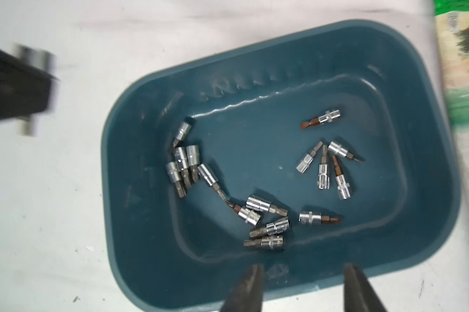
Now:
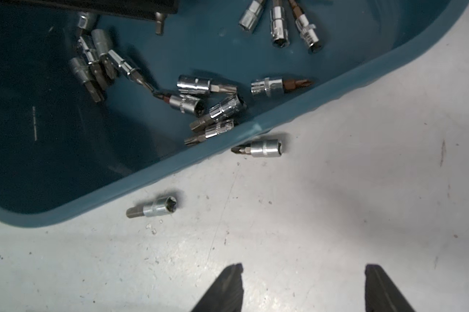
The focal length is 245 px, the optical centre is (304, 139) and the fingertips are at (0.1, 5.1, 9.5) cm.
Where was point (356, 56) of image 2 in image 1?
[374, 209]
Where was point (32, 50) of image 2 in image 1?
[143, 155]
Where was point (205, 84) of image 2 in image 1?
[266, 206]
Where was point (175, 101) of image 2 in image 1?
[242, 214]
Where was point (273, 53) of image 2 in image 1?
[316, 191]
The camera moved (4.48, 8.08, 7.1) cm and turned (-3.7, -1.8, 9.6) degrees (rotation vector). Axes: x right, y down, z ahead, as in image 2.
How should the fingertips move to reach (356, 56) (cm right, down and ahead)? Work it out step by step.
Same point in image 1: (374, 209)
Lens distortion: small, but non-square pixels can throw off triangulation
Depth by eye ~ 15.5 cm
Right of the camera ~ 3.3 cm
Down from the camera ~ -4.9 cm
From the fingertips = (right, down, depth) - fingertips = (3.3, -4.9, 15.5) - (0.1, 5.1, 9.5) = (3.2, -10.0, 6.0) cm
Between the fingers? no
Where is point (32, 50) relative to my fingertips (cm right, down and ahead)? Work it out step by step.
Same point in image 1: (143, 155)
Lens distortion: small
With the camera's turn undone = (143, 155) rotated by (3.7, 1.8, -9.6) degrees = (158, 164)
Shift in x = 158 - 32 = 126 px
Pixels from centre = 158 - 304 = -146 px
Depth = (focal length * move right - pixels from centre * move ahead) / shift = (245 * 4.48 - (-146) * 7.1) / 126 = (1097.6 - (-1036.6)) / 126 = 2134.2 / 126 = 16.9 cm
Right of the camera ~ -18.9 cm
Down from the camera ~ -5.8 cm
From the fingertips = (right, down, depth) - fingertips = (-18.9, -5.8, 16.9) - (0.1, 5.1, 9.5) = (-19.0, -10.9, 7.4) cm
Between the fingers? no
